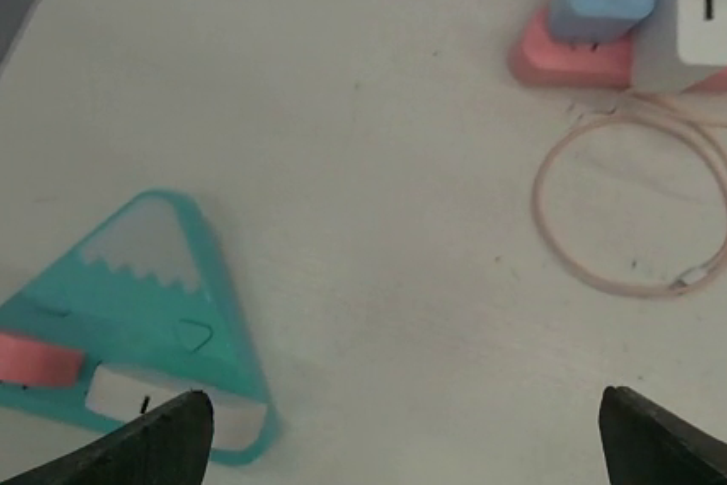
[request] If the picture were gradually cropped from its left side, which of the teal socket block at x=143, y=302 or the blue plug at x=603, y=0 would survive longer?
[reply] the blue plug
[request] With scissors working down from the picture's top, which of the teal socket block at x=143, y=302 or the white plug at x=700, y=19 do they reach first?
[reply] the white plug
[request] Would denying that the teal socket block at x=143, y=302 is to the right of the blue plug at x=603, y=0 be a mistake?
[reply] no
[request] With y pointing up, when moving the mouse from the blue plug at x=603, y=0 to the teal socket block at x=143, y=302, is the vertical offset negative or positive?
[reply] negative
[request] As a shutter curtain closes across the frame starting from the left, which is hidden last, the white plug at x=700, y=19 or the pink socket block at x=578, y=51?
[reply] the white plug
